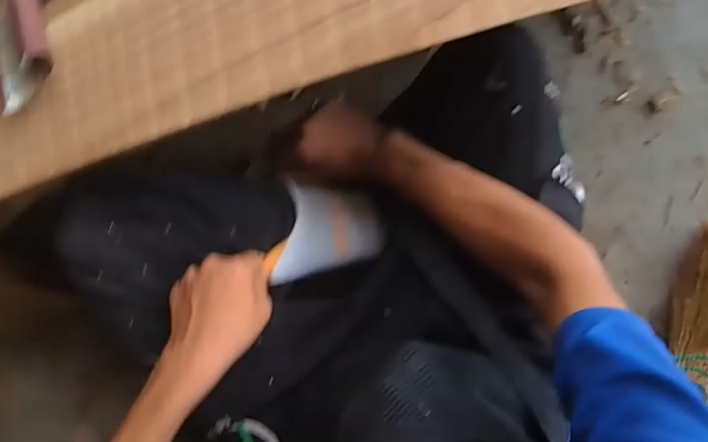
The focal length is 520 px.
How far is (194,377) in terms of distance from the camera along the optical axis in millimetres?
340

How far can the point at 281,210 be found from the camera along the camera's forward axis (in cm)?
46.2

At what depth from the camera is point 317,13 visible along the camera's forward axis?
31.8cm

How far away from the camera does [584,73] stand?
0.59 meters

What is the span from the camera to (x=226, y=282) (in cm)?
37.7

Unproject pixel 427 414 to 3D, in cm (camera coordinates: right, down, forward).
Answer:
(4.7, 11.9, 30.3)

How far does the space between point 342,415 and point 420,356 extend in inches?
2.53

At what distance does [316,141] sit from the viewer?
459mm

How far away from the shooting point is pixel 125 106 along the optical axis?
0.33m

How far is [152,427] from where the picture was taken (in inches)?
12.53

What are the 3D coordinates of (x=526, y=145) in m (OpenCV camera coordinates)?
(0.146, -0.059, 0.421)

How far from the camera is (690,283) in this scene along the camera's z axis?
0.56 m

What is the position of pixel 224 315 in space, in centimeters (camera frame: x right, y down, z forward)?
(-9.1, 7.0, 36.3)
